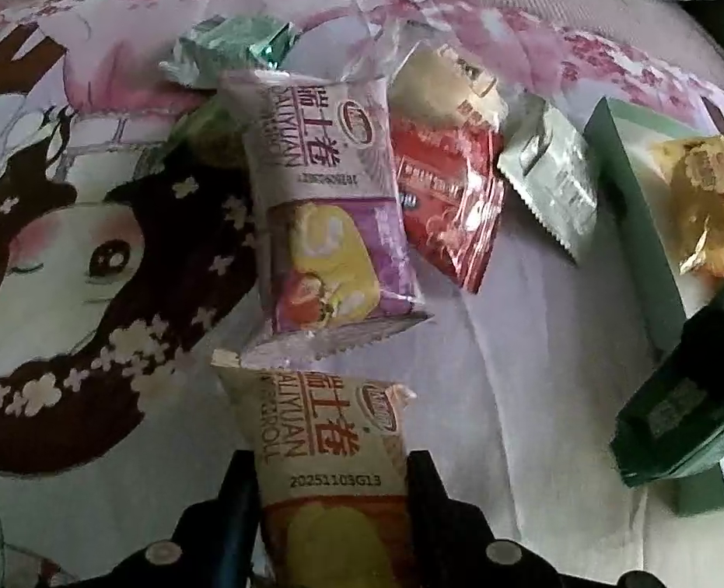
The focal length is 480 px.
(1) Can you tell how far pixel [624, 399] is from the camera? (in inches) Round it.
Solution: About 7 in.
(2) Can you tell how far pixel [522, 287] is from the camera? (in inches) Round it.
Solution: About 8 in.
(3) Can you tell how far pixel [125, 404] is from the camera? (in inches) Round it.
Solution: About 6 in.
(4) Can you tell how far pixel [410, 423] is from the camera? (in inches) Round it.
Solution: About 6 in.
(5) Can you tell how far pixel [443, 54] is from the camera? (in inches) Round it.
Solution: About 8 in.
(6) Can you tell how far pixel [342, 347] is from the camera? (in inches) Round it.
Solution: About 6 in.
